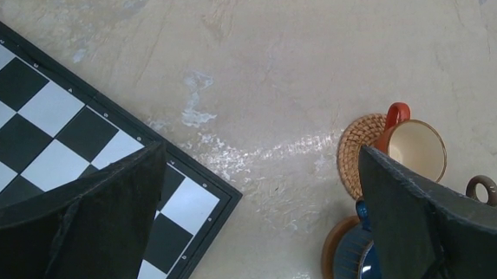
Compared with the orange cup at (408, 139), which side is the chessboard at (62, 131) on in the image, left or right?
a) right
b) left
b
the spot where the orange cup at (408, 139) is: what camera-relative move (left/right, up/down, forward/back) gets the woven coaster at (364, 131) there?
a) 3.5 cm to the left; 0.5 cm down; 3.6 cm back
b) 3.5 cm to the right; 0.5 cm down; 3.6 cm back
b
